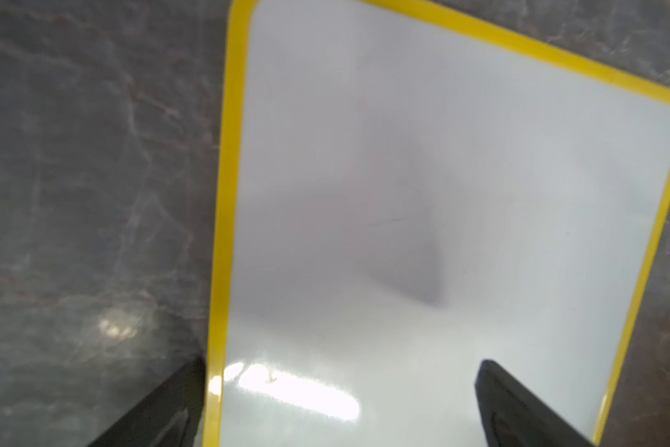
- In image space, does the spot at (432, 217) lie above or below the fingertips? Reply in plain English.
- The spot at (432, 217) appears above the fingertips in the photo.
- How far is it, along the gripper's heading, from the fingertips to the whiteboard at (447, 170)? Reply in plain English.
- Estimated 0.039 m.
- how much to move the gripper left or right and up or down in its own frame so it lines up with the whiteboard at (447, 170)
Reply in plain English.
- Move the gripper 0.044 m to the right and 0.057 m up.
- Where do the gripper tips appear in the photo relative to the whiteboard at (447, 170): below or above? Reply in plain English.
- In the photo, the gripper tips are below the whiteboard at (447, 170).
